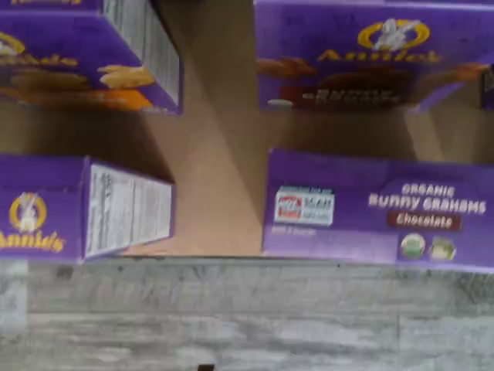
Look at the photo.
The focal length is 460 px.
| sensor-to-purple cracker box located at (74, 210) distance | 20.4 cm. |
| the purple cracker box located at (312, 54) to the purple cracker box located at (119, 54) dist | 10.7 cm. |
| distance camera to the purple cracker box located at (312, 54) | 26.2 cm. |
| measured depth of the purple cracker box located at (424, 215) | 19.6 cm. |
